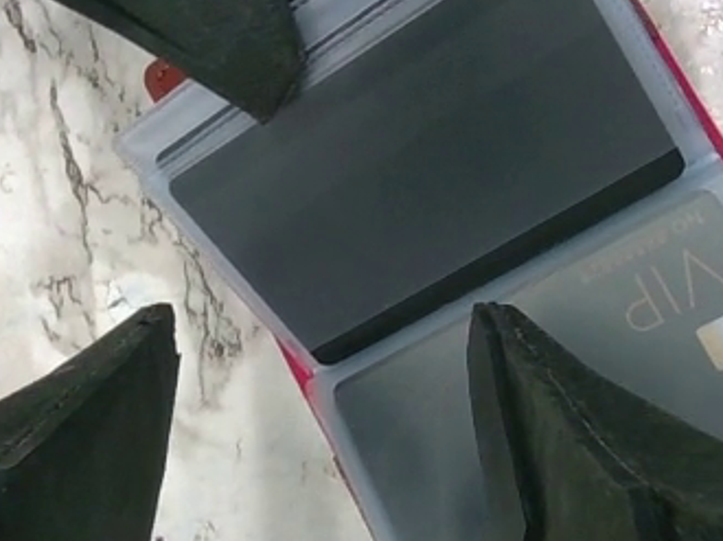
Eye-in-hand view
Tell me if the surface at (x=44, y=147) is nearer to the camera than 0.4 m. Yes.
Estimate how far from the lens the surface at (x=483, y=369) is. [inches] Approximately 5.6 in.
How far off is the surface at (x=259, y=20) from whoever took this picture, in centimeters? Approximately 14.2 cm.
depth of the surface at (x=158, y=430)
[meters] Approximately 0.137 m.
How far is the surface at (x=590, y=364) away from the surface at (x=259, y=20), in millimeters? Approximately 85 mm.
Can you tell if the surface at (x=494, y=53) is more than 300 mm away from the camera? No.
